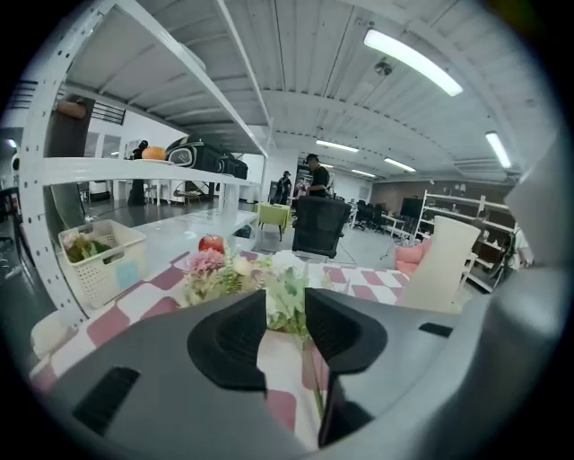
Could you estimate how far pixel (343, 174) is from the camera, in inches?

201.5 in

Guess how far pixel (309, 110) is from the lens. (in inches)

96.1 in

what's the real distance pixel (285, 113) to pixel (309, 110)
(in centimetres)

62.4 cm

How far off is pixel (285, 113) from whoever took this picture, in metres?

2.723 m

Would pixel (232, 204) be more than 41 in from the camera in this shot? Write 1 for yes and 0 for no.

1

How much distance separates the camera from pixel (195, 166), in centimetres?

68.4 cm

